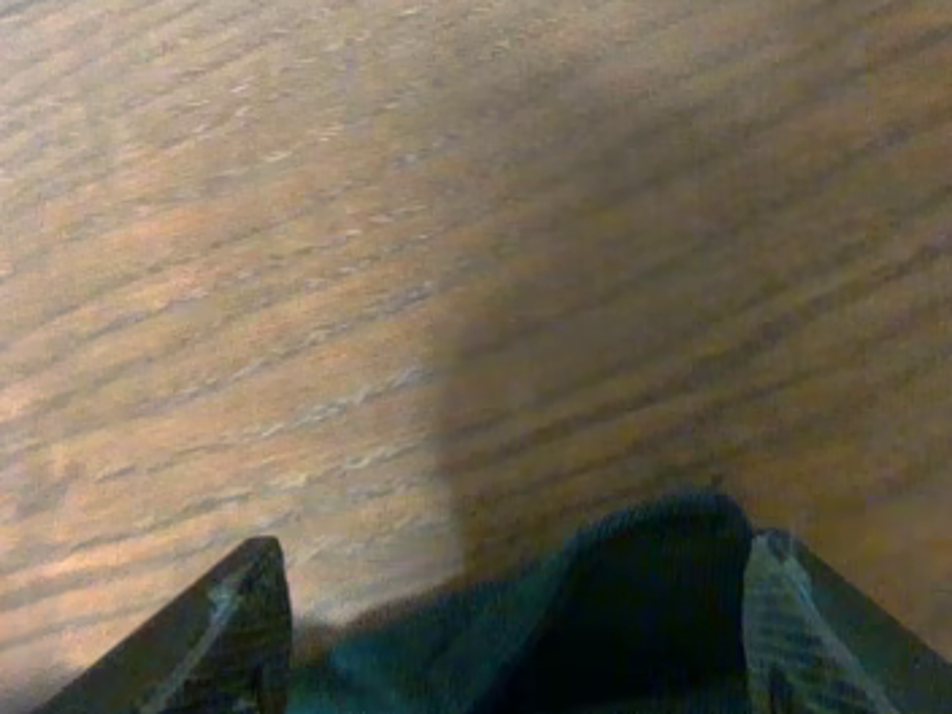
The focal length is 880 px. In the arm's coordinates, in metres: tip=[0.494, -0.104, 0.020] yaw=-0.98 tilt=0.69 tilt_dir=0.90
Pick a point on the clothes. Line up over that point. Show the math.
Clothes: at (601, 642)
Going straight down, the gripper lands at: (557, 582)
Offset right in the image ≈ 0.006 m
Offset up in the image ≈ -0.008 m
Image right, in the arm's axes = (cos(yaw), sin(yaw)) = (cos(-0.98), sin(-0.98)) = (0.557, -0.830)
Image up, in the arm's axes = (-sin(yaw), cos(yaw)) = (0.830, 0.557)
Move = offset right * image right + offset up * image up = 0.006 * (0.557, -0.830) + (-0.008) * (0.830, 0.557) = (-0.003, -0.009) m
Goal = tip + move = (0.494, -0.104) + (-0.003, -0.009) = (0.491, -0.113) m
Distance to move = sqrt((-0.003)^2 + (-0.009)^2) = 0.009 m
Lined up already (within 0.02 m)? 0.009 < 0.02, so yes
